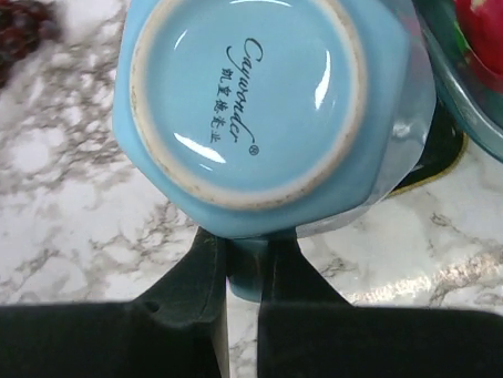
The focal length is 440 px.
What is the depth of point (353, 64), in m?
0.083
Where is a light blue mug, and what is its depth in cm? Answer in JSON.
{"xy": [275, 93], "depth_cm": 8.8}
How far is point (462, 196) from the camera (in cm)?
31.4
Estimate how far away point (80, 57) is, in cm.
48.2
